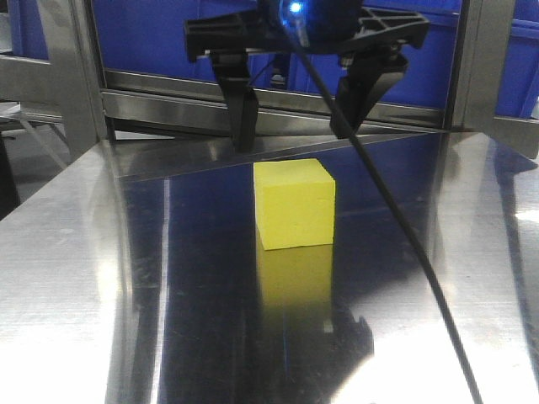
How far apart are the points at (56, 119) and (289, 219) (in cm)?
58.1
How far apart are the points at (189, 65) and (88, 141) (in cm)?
22.3
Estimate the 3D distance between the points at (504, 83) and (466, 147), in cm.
15.9
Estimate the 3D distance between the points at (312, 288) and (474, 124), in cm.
46.7
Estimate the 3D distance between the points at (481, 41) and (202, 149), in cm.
46.7
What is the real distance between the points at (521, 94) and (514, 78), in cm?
3.5
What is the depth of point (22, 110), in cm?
74.5
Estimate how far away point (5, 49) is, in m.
1.358
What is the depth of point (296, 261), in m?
0.361
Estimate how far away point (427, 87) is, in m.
0.738
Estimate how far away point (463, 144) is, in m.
0.690
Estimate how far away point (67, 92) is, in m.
0.638
